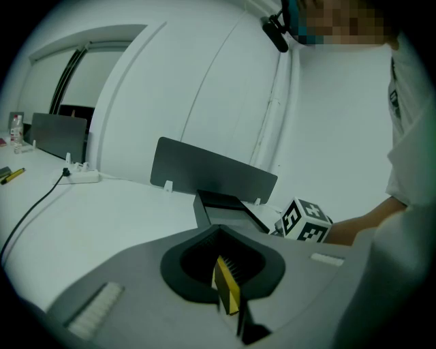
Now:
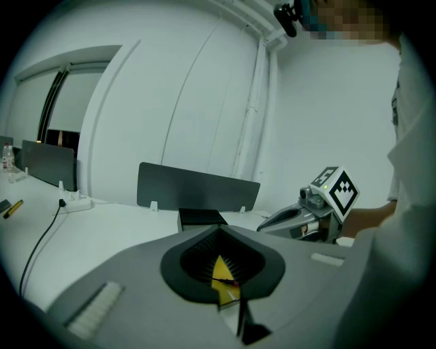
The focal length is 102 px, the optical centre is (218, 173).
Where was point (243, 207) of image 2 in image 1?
[258, 199]
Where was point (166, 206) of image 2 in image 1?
[182, 187]
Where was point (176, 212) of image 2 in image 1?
[193, 195]
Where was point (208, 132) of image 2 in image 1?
[230, 117]
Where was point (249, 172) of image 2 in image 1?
[267, 164]
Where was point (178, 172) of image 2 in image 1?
[199, 151]
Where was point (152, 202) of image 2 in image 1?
[167, 182]
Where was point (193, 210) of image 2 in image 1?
[213, 194]
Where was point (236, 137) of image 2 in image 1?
[257, 126]
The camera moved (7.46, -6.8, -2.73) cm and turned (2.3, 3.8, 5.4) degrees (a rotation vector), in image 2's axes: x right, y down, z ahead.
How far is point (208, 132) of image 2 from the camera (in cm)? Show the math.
In image 1: (230, 117)
Lens distortion: too large to triangulate
Estimated depth ≈ 66.9 cm
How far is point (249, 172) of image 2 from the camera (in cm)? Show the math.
In image 1: (267, 164)
Lens distortion: small
With the camera's turn undone = (267, 164) rotated by (-2.3, -3.8, -5.4) degrees = (258, 164)
Disparity in x = 258 - 249 = 9 px, too small to triangulate
Estimated depth ≈ 86.1 cm
